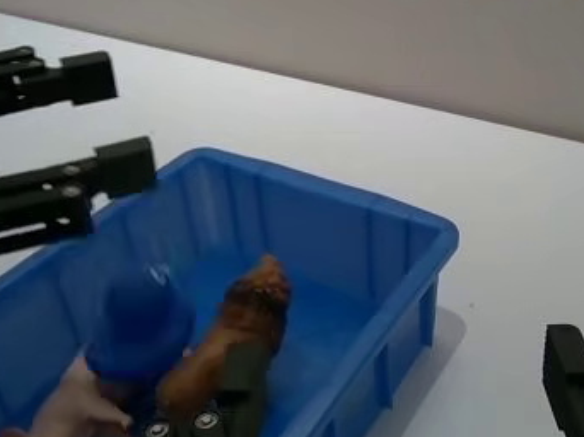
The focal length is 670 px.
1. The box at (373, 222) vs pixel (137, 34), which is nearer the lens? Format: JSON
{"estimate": "box at (373, 222)"}
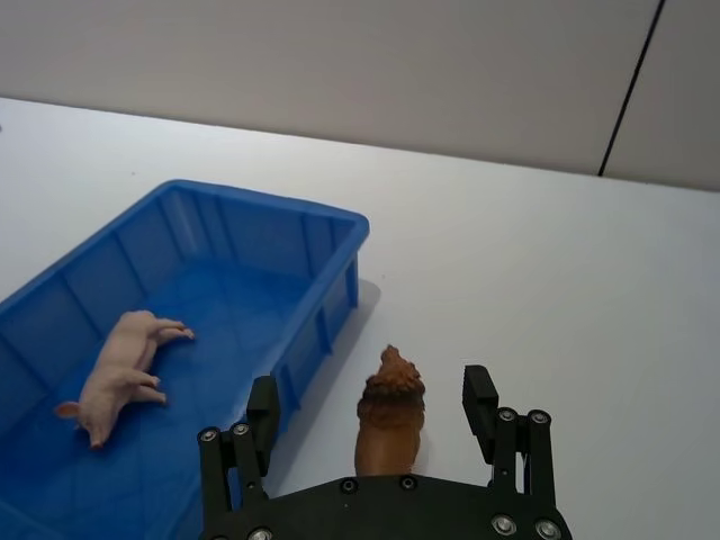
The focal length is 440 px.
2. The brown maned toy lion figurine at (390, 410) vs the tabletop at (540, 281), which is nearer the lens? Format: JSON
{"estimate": "brown maned toy lion figurine"}
